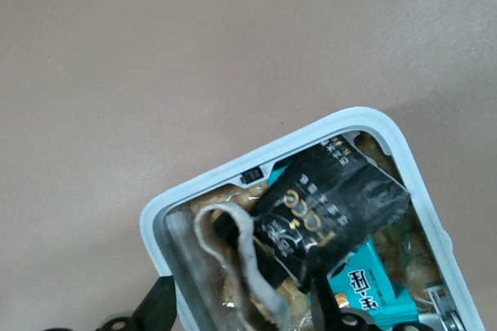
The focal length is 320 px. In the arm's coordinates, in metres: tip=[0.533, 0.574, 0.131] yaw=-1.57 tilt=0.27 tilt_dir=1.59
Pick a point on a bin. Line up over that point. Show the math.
Bin: pixel (245, 318)
Spot straight below the gripper: (244, 284)
Error right in the image: about 0.000 m
Error up in the image: about -0.020 m
Image right, in the arm's axes = (cos(yaw), sin(yaw)) = (cos(-1.57), sin(-1.57)) = (0.001, -1.000)
Image up, in the arm's axes = (-sin(yaw), cos(yaw)) = (1.000, 0.001)
Move = error right * image right + error up * image up = 0.000 * (0.001, -1.000) + (-0.020) * (1.000, 0.001) = (-0.020, 0.000) m
Goal = tip + move = (0.533, 0.574) + (-0.020, 0.000) = (0.513, 0.574) m
Length of the move = sqrt((-0.020)^2 + 0.000^2) = 0.02000 m
Lined up before moving (within 0.02 m)? 0.02000 >= 0.02, so no
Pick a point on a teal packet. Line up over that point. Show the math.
Teal packet: pixel (372, 285)
Spot straight below the gripper: (244, 284)
Error right in the image: about 0.065 m
Error up in the image: about -0.001 m
Image right, in the arm's axes = (cos(yaw), sin(yaw)) = (cos(-1.57), sin(-1.57)) = (0.001, -1.000)
Image up, in the arm's axes = (-sin(yaw), cos(yaw)) = (1.000, 0.001)
Move = error right * image right + error up * image up = 0.065 * (0.001, -1.000) + (-0.001) * (1.000, 0.001) = (-0.001, -0.065) m
Goal = tip + move = (0.533, 0.574) + (-0.001, -0.065) = (0.532, 0.509) m
Length of the move = sqrt((-0.001)^2 + (-0.065)^2) = 0.065 m
Lined up before moving (within 0.02 m)? 0.065 >= 0.02, so no
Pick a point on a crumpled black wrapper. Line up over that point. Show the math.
Crumpled black wrapper: pixel (326, 211)
Spot straight below the gripper: (244, 284)
Error right in the image: about 0.042 m
Error up in the image: about 0.042 m
Image right, in the arm's axes = (cos(yaw), sin(yaw)) = (cos(-1.57), sin(-1.57)) = (0.001, -1.000)
Image up, in the arm's axes = (-sin(yaw), cos(yaw)) = (1.000, 0.001)
Move = error right * image right + error up * image up = 0.042 * (0.001, -1.000) + 0.042 * (1.000, 0.001) = (0.042, -0.042) m
Goal = tip + move = (0.533, 0.574) + (0.042, -0.042) = (0.575, 0.532) m
Length of the move = sqrt(0.042^2 + (-0.042)^2) = 0.059 m
Lined up before moving (within 0.02 m)? 0.059 >= 0.02, so no
